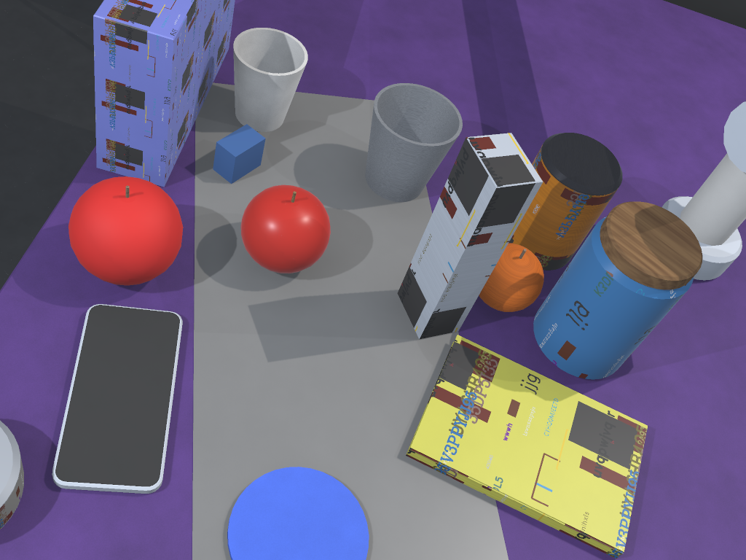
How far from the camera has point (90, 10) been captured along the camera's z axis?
2.10 meters

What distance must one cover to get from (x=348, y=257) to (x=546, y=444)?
0.23 meters

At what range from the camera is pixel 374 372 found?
25.65 inches

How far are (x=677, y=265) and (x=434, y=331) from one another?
19.5cm

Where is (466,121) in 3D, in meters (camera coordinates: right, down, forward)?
(0.099, -0.168, 0.874)

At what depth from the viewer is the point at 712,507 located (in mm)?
651

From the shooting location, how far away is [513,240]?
2.470 feet

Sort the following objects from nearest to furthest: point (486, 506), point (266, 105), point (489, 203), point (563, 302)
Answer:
1. point (489, 203)
2. point (486, 506)
3. point (563, 302)
4. point (266, 105)

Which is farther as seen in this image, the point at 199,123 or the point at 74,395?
the point at 199,123

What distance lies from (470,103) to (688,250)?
350 millimetres

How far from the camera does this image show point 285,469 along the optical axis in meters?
0.58

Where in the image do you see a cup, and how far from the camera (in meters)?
(401, 157), 0.719 meters

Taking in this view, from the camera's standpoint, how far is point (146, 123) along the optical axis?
664mm

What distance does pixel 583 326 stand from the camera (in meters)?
0.65

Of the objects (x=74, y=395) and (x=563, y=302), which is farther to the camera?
(x=563, y=302)

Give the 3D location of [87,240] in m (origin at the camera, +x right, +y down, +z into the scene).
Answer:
(-0.206, -0.029, 0.594)

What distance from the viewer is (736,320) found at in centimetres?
78.7
